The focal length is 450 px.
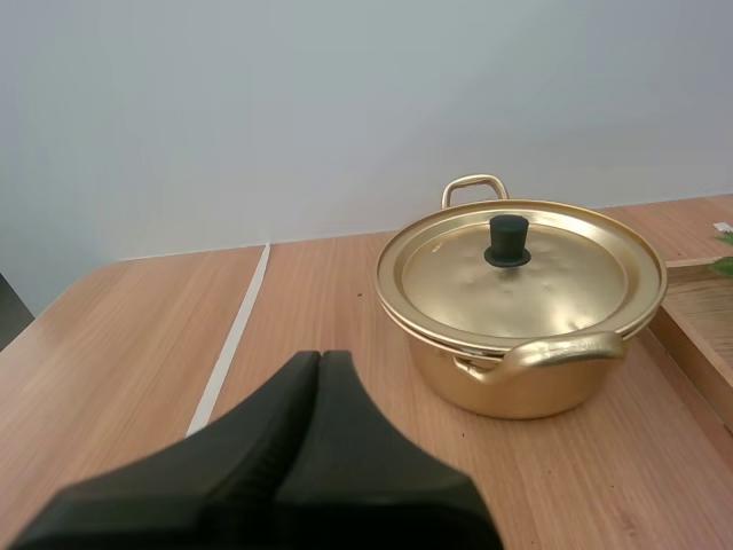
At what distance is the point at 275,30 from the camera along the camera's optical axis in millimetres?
395

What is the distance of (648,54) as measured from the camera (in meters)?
0.401

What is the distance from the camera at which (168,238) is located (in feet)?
1.676

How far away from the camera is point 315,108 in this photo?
16.98 inches

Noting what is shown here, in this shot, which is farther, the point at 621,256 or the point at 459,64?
the point at 459,64

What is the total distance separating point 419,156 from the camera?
1.496 ft

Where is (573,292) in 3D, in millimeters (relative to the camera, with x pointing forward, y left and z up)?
(247, -110, -11)

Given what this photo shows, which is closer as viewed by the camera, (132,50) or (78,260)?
(132,50)

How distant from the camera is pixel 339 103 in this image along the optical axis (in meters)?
0.428

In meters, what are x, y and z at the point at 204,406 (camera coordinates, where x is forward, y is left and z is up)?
(0.311, 0.119, -0.093)

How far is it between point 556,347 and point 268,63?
1.187ft

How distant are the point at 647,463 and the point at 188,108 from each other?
463mm

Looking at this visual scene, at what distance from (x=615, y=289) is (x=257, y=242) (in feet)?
1.247

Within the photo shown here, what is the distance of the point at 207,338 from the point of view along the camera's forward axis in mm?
377

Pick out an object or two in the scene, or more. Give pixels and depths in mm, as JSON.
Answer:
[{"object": "pot", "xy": [520, 311], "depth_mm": 243}]

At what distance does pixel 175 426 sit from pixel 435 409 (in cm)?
17.4

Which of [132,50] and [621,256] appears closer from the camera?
[621,256]

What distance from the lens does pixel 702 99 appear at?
0.422 metres
